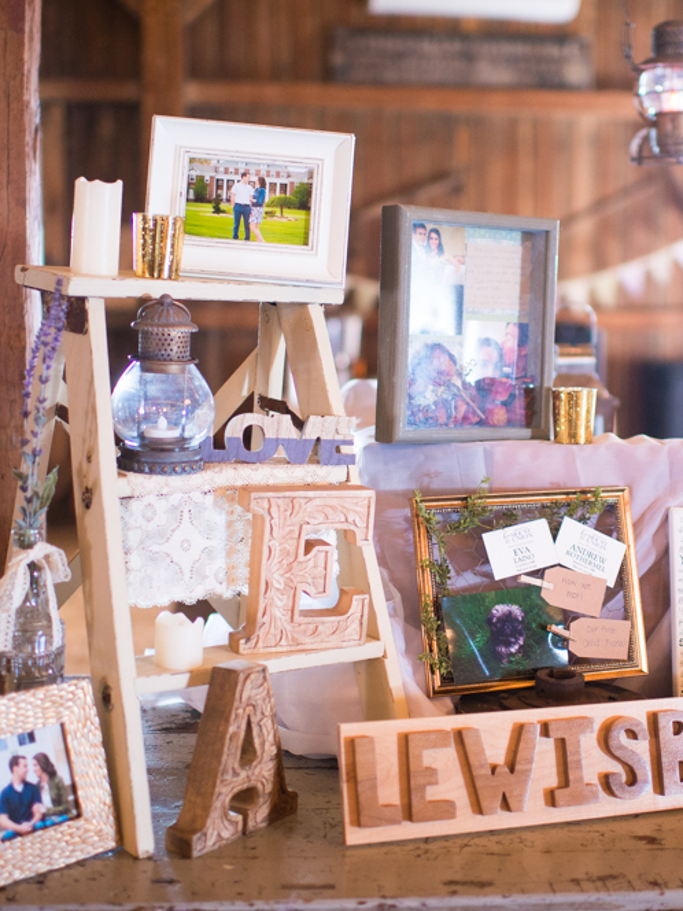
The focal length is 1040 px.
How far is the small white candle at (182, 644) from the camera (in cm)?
137.7
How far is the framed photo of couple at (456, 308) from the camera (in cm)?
168.1
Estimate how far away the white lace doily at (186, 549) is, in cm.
141.8
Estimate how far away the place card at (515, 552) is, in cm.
164.5
